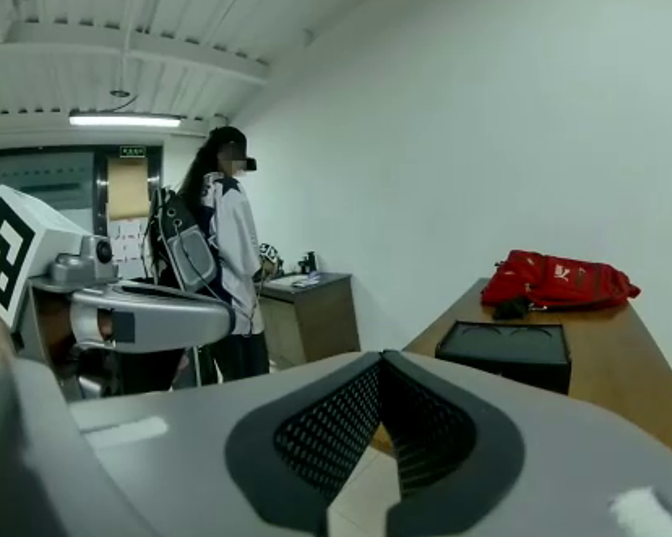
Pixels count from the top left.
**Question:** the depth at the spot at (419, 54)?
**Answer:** 39.9 inches

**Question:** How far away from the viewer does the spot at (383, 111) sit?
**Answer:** 50.2 inches

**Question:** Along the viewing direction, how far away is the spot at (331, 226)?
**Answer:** 70.3 inches

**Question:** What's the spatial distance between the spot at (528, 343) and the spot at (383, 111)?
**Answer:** 56.3 inches

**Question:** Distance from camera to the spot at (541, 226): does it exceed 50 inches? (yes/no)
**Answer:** No

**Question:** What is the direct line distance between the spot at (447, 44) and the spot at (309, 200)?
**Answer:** 56.7 inches

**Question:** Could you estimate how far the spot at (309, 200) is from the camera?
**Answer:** 75.8 inches

